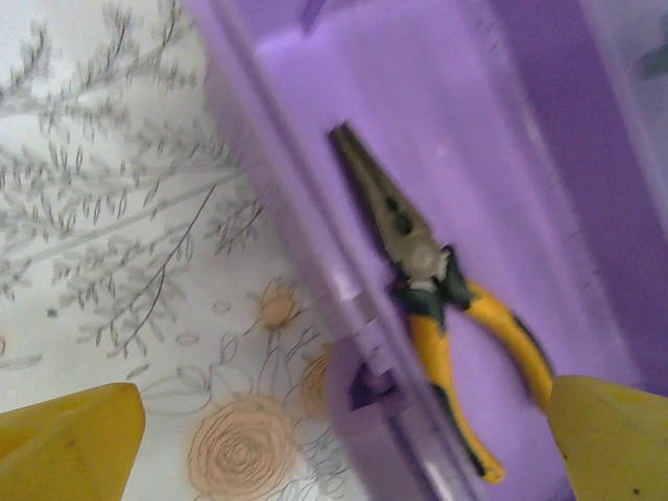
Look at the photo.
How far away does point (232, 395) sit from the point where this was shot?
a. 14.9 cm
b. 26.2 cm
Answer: a
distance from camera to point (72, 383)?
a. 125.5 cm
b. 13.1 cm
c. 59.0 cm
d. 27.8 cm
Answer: b
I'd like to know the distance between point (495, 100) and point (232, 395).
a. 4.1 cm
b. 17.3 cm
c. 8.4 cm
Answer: b
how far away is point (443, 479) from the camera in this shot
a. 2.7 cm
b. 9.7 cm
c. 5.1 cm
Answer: b
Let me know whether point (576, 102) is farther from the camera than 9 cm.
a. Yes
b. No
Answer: a
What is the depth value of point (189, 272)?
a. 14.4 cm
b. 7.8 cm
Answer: a
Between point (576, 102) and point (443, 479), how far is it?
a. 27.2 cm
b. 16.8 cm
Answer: b
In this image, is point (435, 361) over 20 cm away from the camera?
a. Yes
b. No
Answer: b
